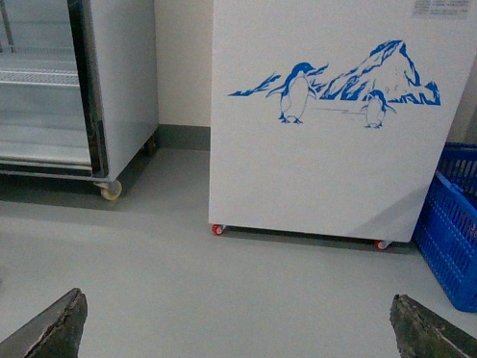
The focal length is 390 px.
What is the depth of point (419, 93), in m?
0.74
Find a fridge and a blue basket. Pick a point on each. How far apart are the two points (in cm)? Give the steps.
Fridge: at (339, 84), depth ≈ 75.2 cm
Blue basket: at (464, 234), depth ≈ 77.7 cm
Gap across the image ≈ 39.6 cm
Depth gap = 77.7 - 75.2 = 2.5 cm
Total distance = sqrt(gap across the image^2 + depth gap^2) = sqrt(39.6^2 + 2.5^2) = 39.7 cm
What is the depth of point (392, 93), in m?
0.74
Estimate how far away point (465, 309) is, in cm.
76.4
